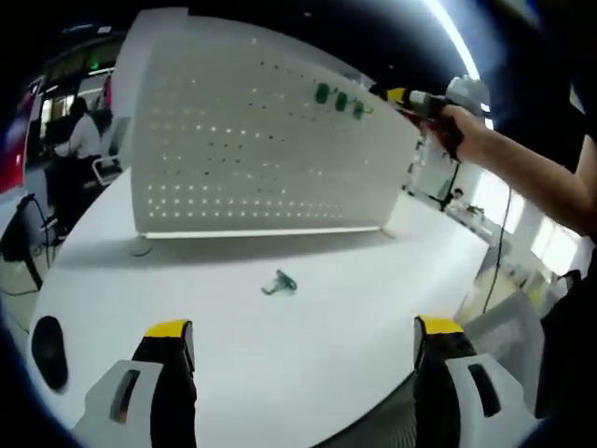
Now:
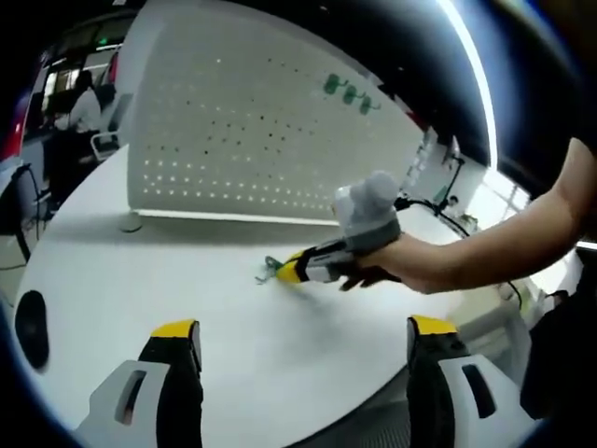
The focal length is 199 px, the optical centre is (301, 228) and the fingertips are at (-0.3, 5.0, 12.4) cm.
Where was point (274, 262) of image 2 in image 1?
[282, 274]
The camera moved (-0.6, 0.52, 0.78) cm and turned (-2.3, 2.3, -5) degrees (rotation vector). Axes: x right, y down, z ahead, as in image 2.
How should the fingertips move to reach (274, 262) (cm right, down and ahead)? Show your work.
In image 1: (282, 274)
Lens distortion: small
With the camera's turn undone = (282, 274) rotated by (2.3, -2.3, 5) degrees = (271, 264)
Shift in x = 271 - 274 = -3 px, too small to triangulate
Depth by eye: about 29.9 cm
Right of the camera: about -4.2 cm
Down from the camera: about 5.2 cm
Offset = (right, down, depth) - fingertips = (-4.2, 5.2, 29.9) - (-0.3, 5.0, 12.4) = (-3.9, 0.2, 17.5) cm
Between the fingers? no
